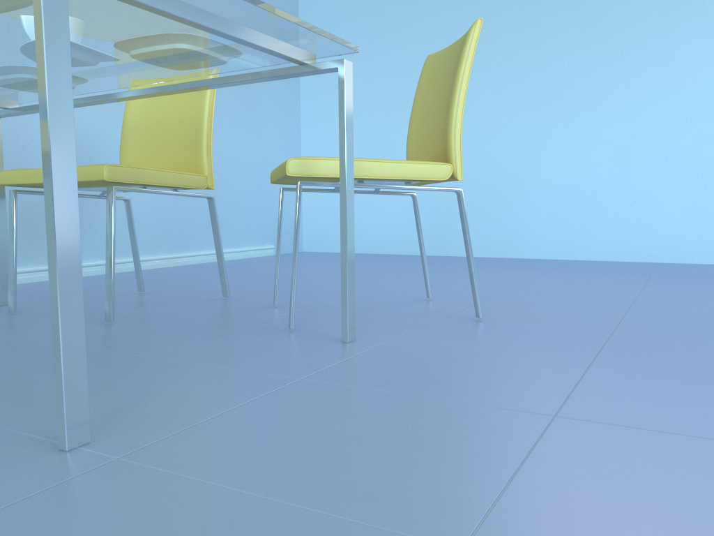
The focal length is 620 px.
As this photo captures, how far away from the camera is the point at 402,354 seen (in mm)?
1131

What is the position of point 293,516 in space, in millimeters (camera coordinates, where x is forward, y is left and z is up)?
(536, 55, -215)

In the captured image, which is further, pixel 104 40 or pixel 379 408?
pixel 104 40

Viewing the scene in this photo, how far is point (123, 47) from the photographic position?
118 cm

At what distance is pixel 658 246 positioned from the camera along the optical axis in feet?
9.71

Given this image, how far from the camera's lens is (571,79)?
310cm

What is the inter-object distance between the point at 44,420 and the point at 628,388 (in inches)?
31.7

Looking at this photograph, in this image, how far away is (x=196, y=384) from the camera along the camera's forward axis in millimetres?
949

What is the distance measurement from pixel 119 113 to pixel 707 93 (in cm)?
265

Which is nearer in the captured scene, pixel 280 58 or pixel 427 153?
pixel 280 58

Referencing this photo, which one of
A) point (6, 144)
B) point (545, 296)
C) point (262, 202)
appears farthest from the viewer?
point (262, 202)

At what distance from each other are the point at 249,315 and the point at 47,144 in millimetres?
965

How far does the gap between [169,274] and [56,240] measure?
2.05m

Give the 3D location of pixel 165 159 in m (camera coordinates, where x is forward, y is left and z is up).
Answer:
(1.87, 0.58, 0.33)

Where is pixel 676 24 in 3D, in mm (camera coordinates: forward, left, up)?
(2841, -1469, 1116)

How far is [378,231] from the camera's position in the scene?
148 inches

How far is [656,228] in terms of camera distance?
9.70 ft

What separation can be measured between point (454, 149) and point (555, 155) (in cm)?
194

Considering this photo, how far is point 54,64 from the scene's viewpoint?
66cm

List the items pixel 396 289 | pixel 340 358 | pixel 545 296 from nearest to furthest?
1. pixel 340 358
2. pixel 545 296
3. pixel 396 289

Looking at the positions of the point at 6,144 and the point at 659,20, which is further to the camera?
the point at 659,20

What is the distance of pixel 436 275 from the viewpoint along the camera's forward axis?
2502mm

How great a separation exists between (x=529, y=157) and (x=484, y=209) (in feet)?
1.19
